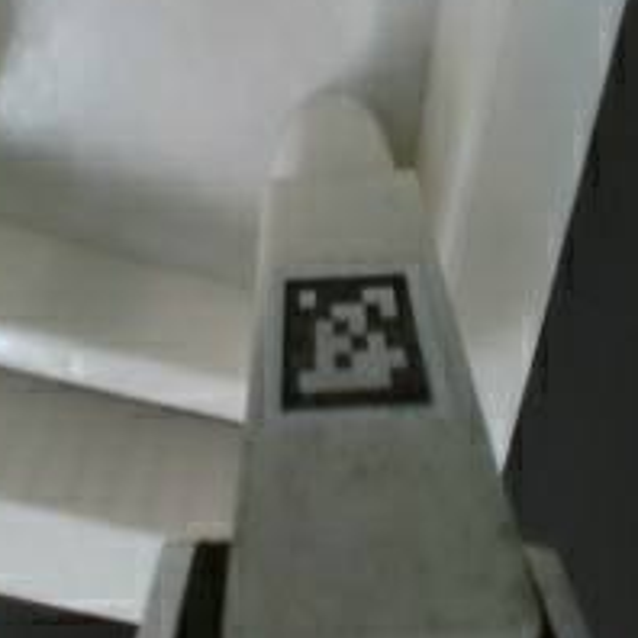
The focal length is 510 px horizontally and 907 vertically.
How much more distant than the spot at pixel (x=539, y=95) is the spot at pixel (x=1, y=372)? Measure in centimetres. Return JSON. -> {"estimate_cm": 4.3}
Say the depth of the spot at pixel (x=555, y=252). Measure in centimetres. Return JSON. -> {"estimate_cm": 11.0}
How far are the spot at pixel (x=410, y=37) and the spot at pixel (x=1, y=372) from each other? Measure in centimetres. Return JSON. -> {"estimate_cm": 12.3}
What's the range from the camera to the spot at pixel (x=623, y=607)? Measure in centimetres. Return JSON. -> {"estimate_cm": 18.3}
